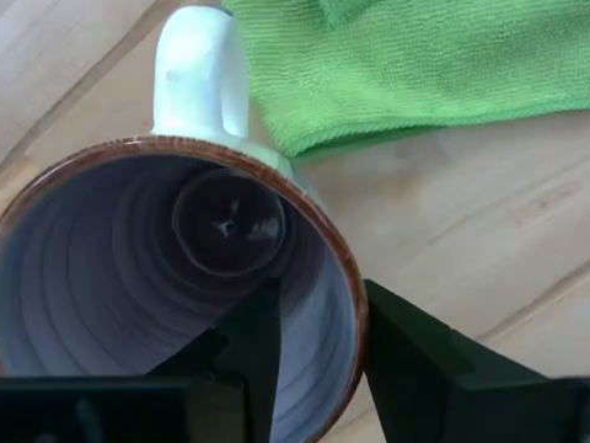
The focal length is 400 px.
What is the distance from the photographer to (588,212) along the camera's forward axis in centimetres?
18.6

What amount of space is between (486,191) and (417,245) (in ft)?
0.128

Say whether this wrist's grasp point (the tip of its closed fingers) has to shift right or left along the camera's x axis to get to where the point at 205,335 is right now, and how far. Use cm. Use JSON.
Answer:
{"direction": "left", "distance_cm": 2.3}

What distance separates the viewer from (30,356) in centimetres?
9.0

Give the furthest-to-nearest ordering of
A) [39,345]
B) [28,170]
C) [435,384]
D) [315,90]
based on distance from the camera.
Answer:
[28,170] → [315,90] → [39,345] → [435,384]

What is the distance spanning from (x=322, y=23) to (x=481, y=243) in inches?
4.77

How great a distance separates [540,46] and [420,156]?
0.061m

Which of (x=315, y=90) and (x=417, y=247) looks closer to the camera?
(x=315, y=90)

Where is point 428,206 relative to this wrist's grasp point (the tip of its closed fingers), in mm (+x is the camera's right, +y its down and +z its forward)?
(55, -27, 75)

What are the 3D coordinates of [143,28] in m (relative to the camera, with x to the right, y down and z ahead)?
(-0.064, -0.081, 0.164)

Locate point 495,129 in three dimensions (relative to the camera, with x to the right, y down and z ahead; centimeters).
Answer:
(8.8, -4.0, 17.6)

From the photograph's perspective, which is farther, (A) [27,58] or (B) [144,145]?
(A) [27,58]

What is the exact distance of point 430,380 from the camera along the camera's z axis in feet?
0.206

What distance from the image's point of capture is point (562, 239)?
190 millimetres

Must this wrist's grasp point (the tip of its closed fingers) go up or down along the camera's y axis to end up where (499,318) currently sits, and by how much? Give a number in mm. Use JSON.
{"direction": "down", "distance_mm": 28}

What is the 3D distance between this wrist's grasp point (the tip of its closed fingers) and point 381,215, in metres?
0.086

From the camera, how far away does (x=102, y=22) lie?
0.537 ft

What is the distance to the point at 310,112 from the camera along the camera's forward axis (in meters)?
0.151

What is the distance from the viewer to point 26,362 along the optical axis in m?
0.089

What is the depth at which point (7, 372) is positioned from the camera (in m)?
0.084

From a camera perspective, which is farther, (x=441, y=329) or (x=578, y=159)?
(x=578, y=159)

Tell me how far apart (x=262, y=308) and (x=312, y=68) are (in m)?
0.108

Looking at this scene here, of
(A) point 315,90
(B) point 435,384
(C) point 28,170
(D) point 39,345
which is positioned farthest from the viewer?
(C) point 28,170

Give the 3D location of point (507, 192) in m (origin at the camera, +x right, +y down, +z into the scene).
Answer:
(0.096, -0.013, 0.184)

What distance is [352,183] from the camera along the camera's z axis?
182mm

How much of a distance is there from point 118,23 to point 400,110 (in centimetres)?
12.2
